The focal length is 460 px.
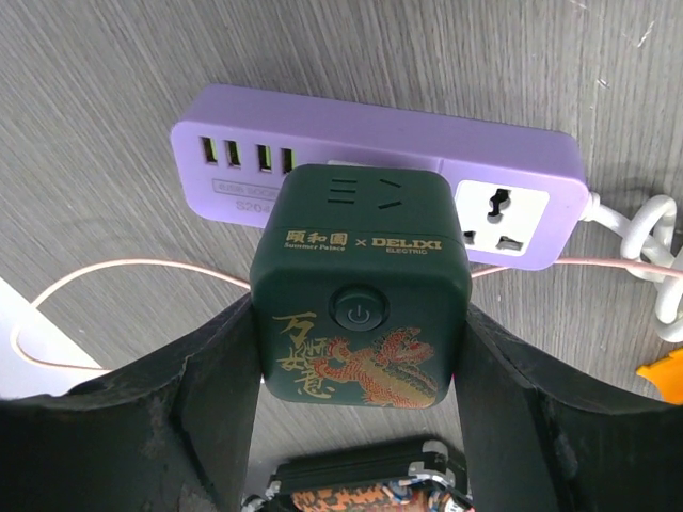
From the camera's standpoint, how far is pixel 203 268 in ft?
0.917

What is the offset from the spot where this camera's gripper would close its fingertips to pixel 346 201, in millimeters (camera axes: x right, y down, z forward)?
(-5, -34, -12)

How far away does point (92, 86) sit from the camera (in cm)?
20.6

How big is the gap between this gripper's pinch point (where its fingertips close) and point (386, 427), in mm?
272

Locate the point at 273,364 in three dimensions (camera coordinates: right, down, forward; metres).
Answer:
(-0.019, 0.031, 0.131)

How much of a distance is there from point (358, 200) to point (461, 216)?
58 mm

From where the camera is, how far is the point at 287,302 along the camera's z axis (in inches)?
4.68

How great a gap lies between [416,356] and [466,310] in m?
0.019

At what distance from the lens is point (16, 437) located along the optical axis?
0.158 ft

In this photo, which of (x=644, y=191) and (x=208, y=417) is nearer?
(x=208, y=417)

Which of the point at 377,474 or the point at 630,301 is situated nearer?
the point at 630,301

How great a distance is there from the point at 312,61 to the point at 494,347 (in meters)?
0.131

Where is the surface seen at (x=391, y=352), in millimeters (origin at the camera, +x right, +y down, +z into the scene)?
(14, 26, 126)

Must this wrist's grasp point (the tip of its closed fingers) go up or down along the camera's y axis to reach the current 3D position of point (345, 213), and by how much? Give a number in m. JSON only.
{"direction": "up", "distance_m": 0.029}

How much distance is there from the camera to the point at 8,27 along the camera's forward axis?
19.5 centimetres

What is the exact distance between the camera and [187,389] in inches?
3.33

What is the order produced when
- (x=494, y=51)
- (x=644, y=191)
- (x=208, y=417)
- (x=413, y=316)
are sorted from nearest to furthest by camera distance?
(x=208, y=417)
(x=413, y=316)
(x=494, y=51)
(x=644, y=191)

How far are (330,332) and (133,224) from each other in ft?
0.609

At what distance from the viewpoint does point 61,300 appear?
33.8 cm

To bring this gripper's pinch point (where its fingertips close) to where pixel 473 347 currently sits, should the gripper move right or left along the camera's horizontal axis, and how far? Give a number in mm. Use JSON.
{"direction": "right", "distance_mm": 27}

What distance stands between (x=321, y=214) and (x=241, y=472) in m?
0.071

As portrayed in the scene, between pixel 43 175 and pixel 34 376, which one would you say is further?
pixel 34 376

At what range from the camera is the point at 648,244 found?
0.181 metres

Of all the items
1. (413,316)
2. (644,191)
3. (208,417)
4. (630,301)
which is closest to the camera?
(208,417)

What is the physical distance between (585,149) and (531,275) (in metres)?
0.076

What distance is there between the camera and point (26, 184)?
258 millimetres

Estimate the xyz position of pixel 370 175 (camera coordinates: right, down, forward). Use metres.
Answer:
(0.010, -0.026, 0.150)
